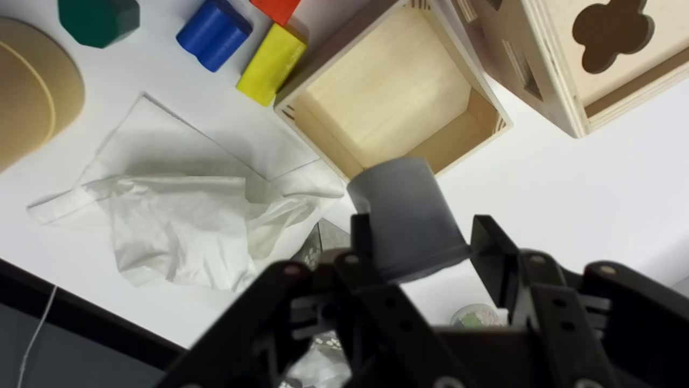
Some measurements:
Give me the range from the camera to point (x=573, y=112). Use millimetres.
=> 218
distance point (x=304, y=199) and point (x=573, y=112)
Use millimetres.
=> 237
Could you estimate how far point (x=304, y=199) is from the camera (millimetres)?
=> 381
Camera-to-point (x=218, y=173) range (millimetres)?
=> 365
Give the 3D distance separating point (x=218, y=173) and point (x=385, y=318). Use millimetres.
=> 307
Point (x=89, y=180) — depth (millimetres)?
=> 361
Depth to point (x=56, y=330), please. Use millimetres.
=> 1284
